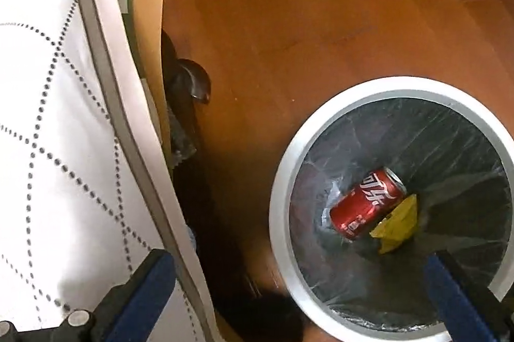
Suppose a robot must pull the yellow wrapper, not push it, so it ends up further off-centre in the image. Which side of the yellow wrapper should the gripper hold, left or right? -> right
If the yellow wrapper is the target, which direction of camera turn would worsen the aim, left or right? -> left
